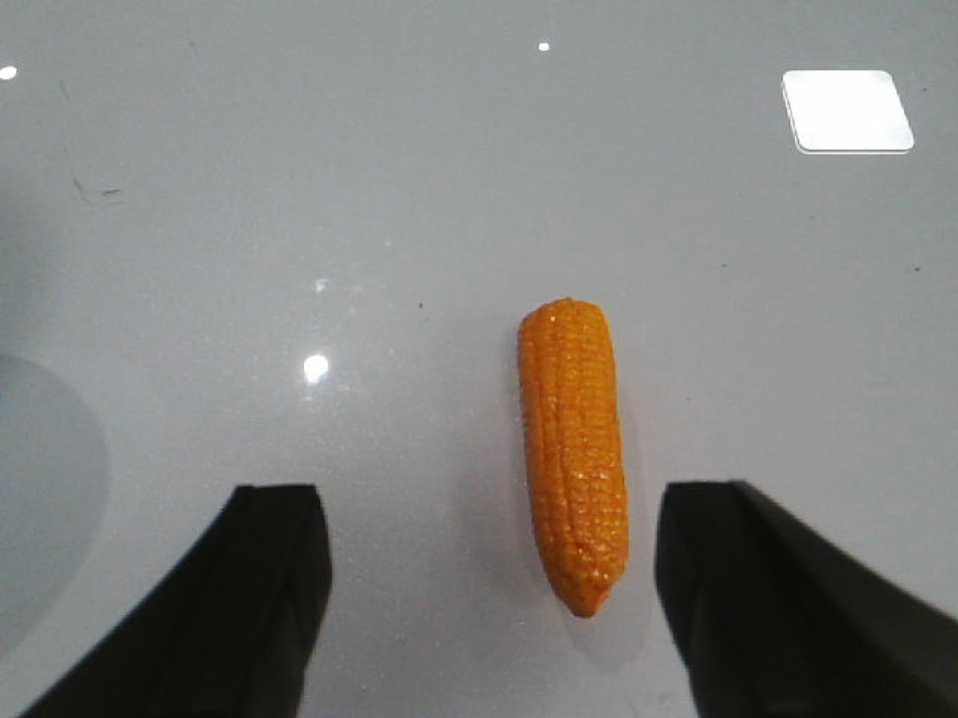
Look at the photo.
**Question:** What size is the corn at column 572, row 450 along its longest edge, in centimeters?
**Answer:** 13.4 centimeters

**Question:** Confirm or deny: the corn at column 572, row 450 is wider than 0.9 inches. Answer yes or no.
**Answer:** yes

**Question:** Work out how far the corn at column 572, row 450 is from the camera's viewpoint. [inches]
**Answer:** 11.7 inches

